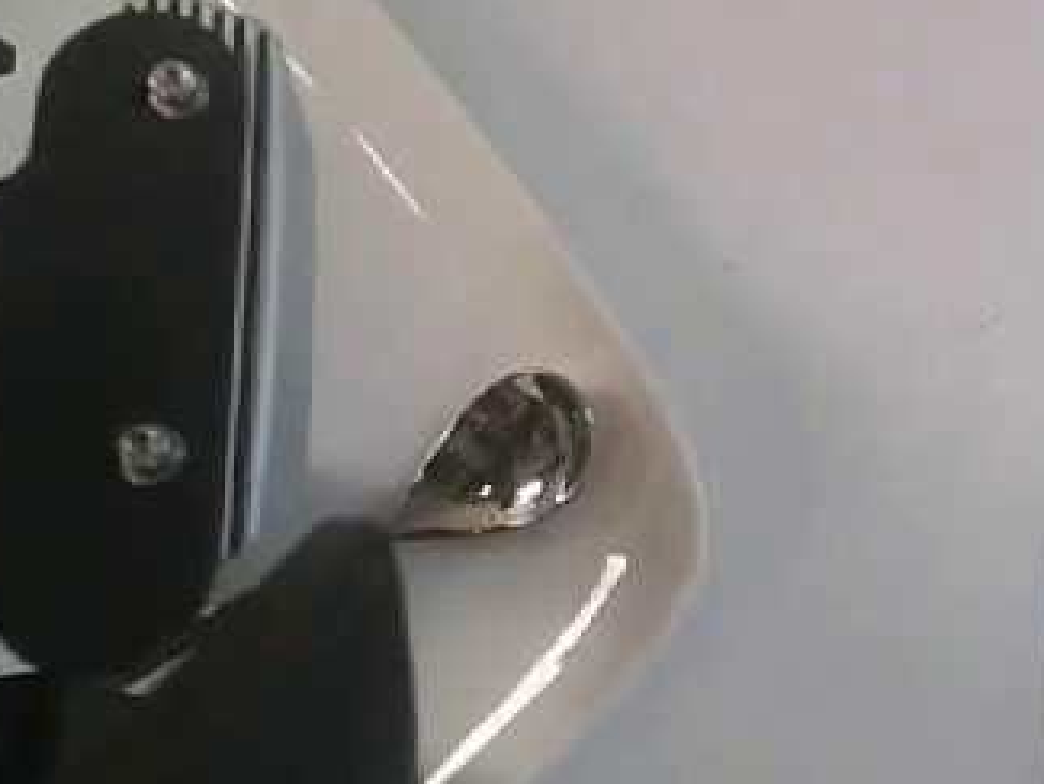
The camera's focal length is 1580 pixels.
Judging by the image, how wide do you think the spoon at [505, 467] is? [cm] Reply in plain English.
Measured across, the spoon at [505, 467] comes to 2.7 centimeters.
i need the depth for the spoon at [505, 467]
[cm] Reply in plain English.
Relative to the camera, the spoon at [505, 467] sits at a depth of 33.2 centimeters.
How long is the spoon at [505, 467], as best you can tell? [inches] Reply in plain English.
Based on the photo, the length of the spoon at [505, 467] is estimated at 1.6 inches.
